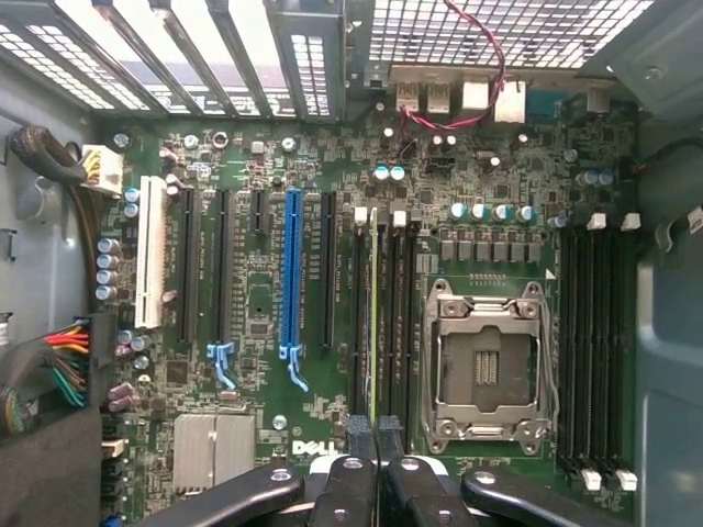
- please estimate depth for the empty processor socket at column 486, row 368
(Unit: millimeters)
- 257mm
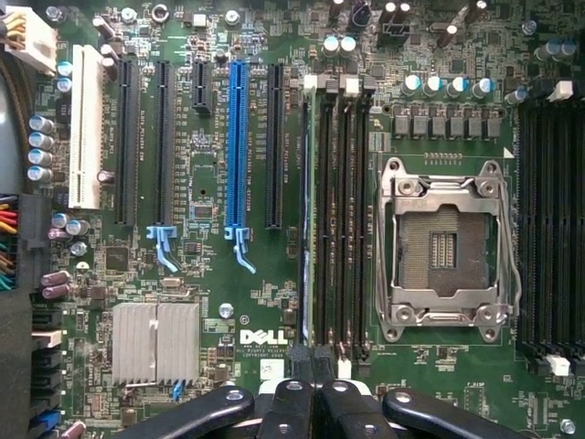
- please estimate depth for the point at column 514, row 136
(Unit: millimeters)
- 207mm
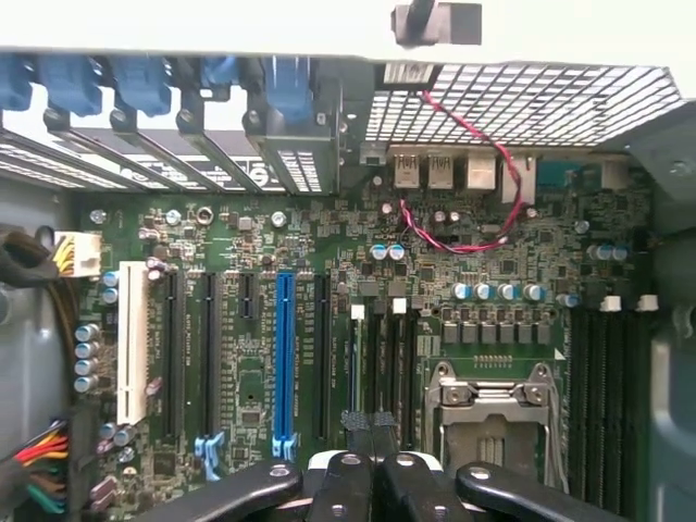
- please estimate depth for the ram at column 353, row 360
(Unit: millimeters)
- 223mm
